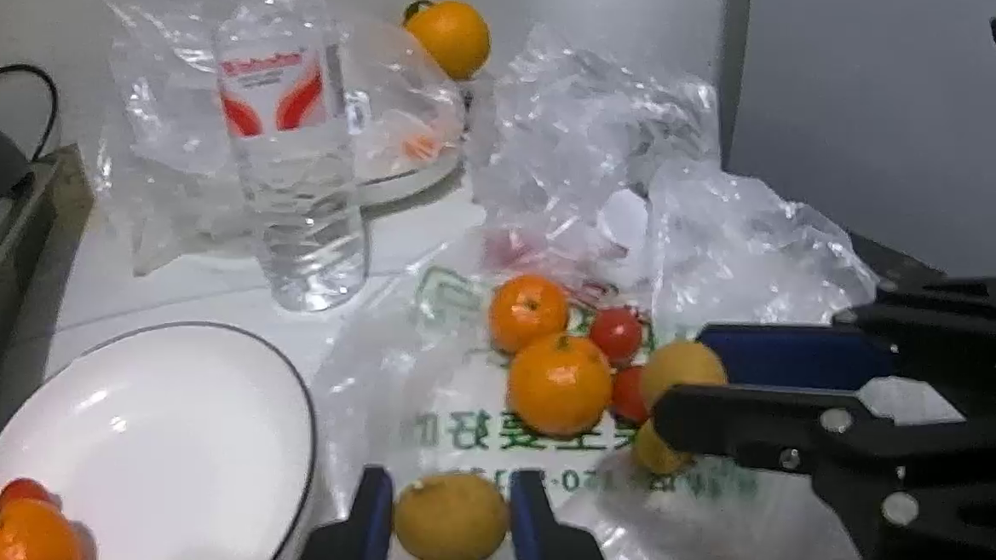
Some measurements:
What's the orange located at (x=557, y=376)'s width?
A) 2.0 cm
B) 9.5 cm
C) 20.6 cm
D) 4.4 cm
Answer: D)
How far away from the viewer does the orange located at (x=557, y=376) sit?
A) 10.2 cm
B) 20.5 cm
Answer: B)
Guess how far the white plate located at (x=174, y=441) is from the lens.
A) 10.3 cm
B) 21.9 cm
C) 4.8 cm
Answer: B)
